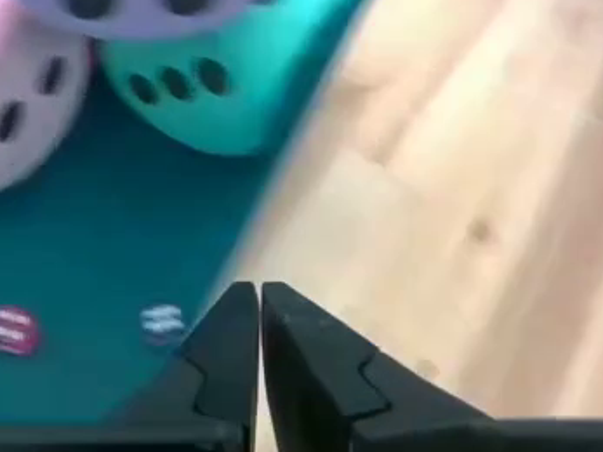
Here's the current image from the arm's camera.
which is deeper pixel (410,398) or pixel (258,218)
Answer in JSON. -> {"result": "pixel (258,218)"}
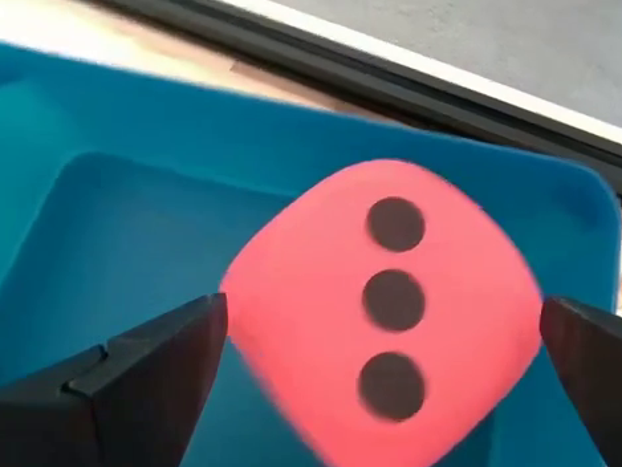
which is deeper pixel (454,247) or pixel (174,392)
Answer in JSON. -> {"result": "pixel (454,247)"}
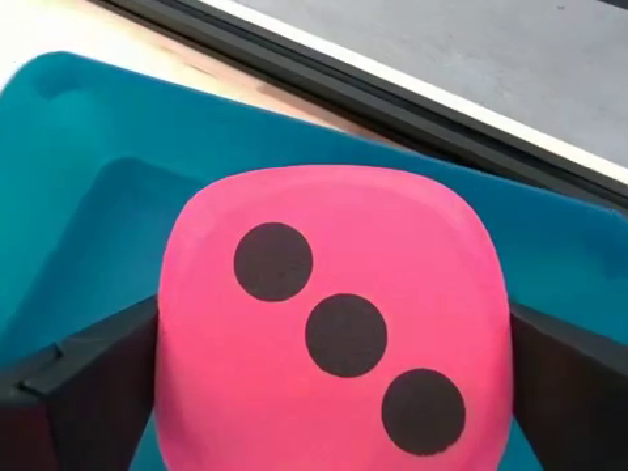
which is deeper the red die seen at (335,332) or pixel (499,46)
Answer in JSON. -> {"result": "pixel (499,46)"}
